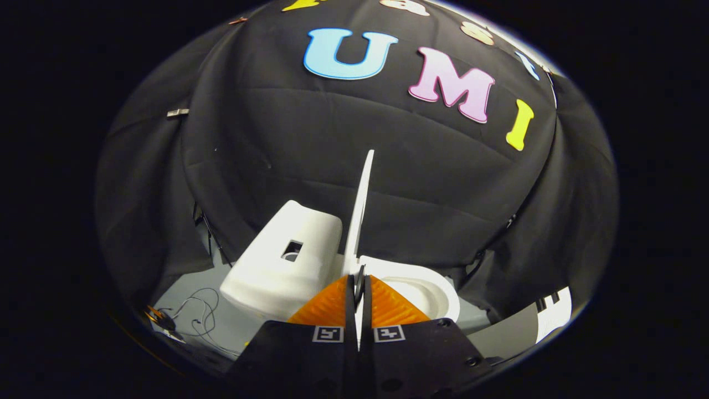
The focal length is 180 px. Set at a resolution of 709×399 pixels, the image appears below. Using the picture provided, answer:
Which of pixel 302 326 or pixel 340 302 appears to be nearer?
pixel 302 326

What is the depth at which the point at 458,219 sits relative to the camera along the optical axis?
0.855 m

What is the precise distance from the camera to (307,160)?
26.37 inches

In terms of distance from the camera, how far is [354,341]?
0.200 feet

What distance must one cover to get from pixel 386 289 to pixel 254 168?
0.777 m

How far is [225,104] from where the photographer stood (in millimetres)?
481

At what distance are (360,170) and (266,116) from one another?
0.455 meters

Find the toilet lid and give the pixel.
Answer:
(361, 213)

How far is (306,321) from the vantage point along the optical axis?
0.077 m

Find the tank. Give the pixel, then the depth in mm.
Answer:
(282, 266), 331 mm

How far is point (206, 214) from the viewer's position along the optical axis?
2.383ft

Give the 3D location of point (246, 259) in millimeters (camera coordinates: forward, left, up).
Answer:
(303, 226, -120)

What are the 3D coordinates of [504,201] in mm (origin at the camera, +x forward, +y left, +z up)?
(784, -818, 33)

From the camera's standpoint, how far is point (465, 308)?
3.135 feet

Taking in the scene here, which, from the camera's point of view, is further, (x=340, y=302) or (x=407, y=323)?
(x=340, y=302)

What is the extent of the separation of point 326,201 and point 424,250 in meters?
0.649

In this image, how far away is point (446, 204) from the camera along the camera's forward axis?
2.625ft

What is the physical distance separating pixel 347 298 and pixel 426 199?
755 mm
